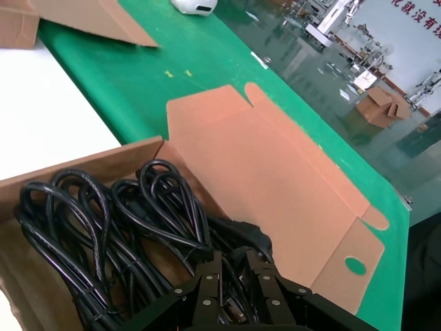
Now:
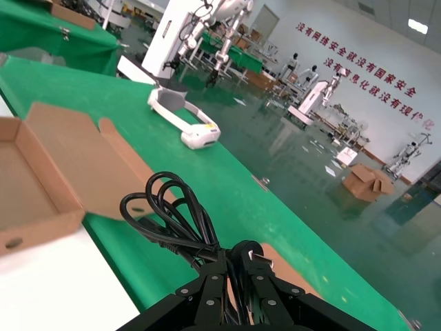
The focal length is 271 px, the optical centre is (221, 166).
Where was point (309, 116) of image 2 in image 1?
[329, 36]
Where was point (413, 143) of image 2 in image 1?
[440, 71]
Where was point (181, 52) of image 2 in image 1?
out of view
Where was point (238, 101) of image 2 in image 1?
[252, 15]
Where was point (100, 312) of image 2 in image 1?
[59, 114]
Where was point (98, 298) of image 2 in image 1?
[59, 104]
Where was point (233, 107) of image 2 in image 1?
[247, 25]
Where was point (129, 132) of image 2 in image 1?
out of view
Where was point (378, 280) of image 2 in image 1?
hidden
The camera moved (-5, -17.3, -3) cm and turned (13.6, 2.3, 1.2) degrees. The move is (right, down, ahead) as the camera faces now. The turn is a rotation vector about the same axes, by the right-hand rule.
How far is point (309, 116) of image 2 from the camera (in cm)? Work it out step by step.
Same point in image 1: (329, 36)
Lens distortion: small
With the camera's turn undone = (329, 36) rotated by (-13.6, -2.3, -1.2) degrees = (307, 108)
Disparity in y = 108 - 116 = -8 px, too small to triangulate
Depth by eye ≈ 568.7 cm
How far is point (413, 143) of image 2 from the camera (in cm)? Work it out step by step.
Same point in image 1: (440, 71)
Lens distortion: small
With the camera's turn undone = (440, 71) rotated by (-13.6, -2.3, -1.2) degrees = (411, 137)
Disparity in y = 137 - 143 = -6 px, too small to triangulate
Depth by eye ≈ 594.8 cm
